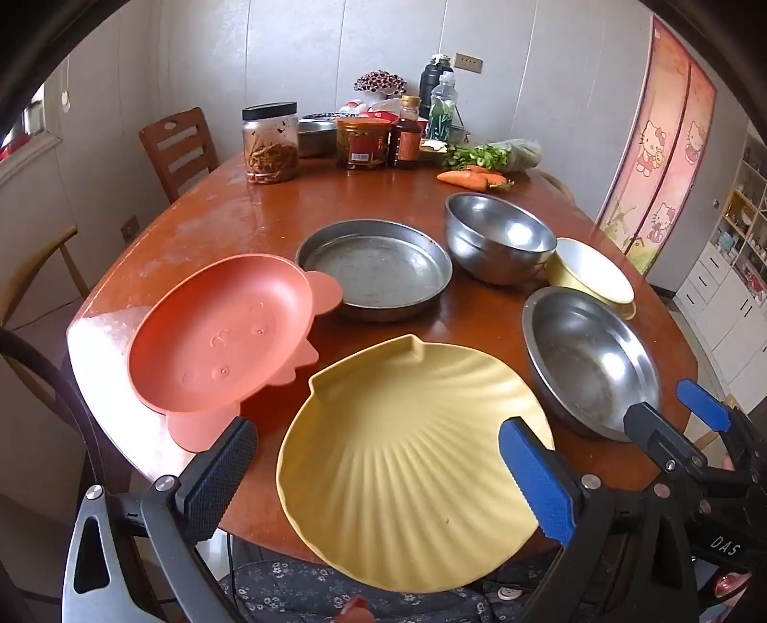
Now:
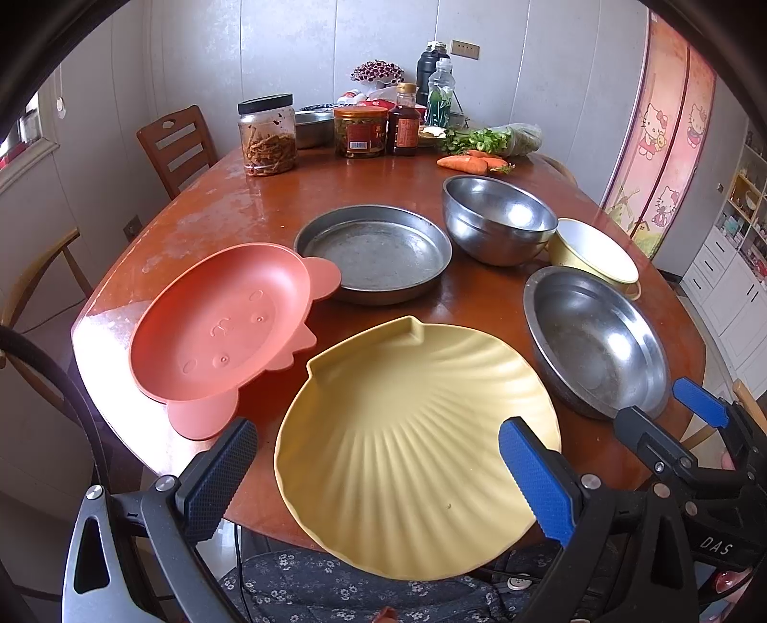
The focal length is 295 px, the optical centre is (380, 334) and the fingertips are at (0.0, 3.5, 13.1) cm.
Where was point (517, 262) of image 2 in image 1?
[515, 281]
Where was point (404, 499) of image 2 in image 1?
[404, 514]
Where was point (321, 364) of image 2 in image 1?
[324, 381]
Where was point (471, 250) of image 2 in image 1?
[471, 269]
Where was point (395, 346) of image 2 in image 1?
[396, 364]
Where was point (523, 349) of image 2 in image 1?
[520, 369]
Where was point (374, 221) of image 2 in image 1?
[375, 236]
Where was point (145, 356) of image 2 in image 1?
[143, 364]
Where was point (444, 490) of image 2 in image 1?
[443, 506]
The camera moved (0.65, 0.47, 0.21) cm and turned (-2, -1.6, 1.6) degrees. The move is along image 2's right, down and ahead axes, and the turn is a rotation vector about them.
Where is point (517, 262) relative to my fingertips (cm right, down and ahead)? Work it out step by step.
In image 1: (515, 281)
Lens distortion: too large to triangulate
Depth by eye ≈ 24.6 cm
Right of the camera ≈ 12.6 cm
Down from the camera ≈ -6.6 cm
From the fingertips = (right, down, depth) − fingertips = (12.6, -6.6, 24.6) − (0.0, 3.5, 13.1) = (12.6, -10.1, 11.5) cm
Between the fingers? no
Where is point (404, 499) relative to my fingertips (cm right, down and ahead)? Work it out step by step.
In image 1: (404, 514)
Lens distortion: large, but it mostly cancels out here
With the camera's turn undone = (404, 514) rotated by (2, 1.6, -1.6) degrees = (417, 500)
Shift in x = 417 − 404 = 13 px
Pixels from centre = 417 − 380 = 37 px
Depth = (focal length × move right − pixels from centre × move ahead) / shift = (295 × 0.65 − 37 × 0.21) / 13 = (191.75 − 7.77) / 13 = 183.98 / 13 = 14.2 cm
Right of the camera ≈ 1.3 cm
Down from the camera ≈ 8.9 cm
From the fingertips = (right, down, depth) − fingertips = (1.3, 8.9, 14.2) − (0.0, 3.5, 13.1) = (1.3, 5.4, 1.1) cm
Between the fingers? no
